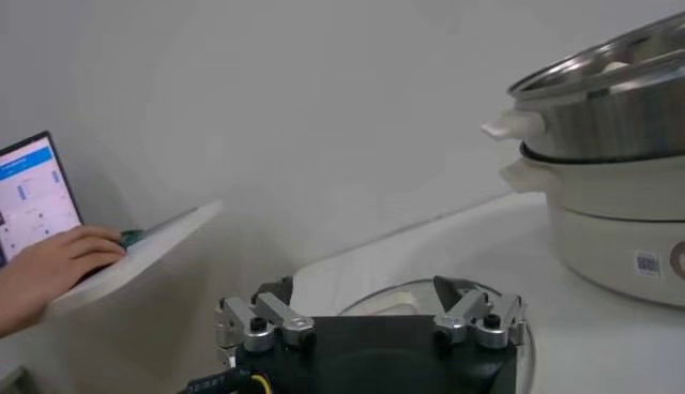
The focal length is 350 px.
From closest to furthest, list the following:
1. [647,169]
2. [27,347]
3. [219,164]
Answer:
1. [647,169]
2. [219,164]
3. [27,347]

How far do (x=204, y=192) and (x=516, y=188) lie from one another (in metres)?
0.618

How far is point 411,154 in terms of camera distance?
27.22 inches

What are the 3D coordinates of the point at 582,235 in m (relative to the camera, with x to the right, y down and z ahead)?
(0.236, 0.034, 0.347)

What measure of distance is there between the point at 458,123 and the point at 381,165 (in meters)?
0.166

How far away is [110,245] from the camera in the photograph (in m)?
0.450

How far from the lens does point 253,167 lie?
0.730 m

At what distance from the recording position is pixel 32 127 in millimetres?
765

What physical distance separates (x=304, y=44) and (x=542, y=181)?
494mm

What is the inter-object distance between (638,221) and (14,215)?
1012mm

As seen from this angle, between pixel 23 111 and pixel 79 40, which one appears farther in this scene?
pixel 23 111

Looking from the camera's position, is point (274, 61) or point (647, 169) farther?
point (274, 61)

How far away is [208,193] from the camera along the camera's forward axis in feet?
2.478

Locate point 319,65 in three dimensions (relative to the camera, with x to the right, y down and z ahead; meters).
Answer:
(-0.050, -0.254, 0.665)

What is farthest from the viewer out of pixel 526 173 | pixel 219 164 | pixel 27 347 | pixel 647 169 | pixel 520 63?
pixel 27 347

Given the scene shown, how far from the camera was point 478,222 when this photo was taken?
2.051 ft

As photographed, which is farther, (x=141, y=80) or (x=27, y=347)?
(x=27, y=347)

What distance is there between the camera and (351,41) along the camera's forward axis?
648 millimetres

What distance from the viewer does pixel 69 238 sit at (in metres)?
0.417

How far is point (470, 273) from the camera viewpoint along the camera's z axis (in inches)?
19.22

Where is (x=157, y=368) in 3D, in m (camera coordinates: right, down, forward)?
(-0.480, 0.430, 0.890)

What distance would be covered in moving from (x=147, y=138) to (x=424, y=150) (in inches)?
22.74

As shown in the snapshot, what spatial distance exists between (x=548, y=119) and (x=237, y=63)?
0.568 meters
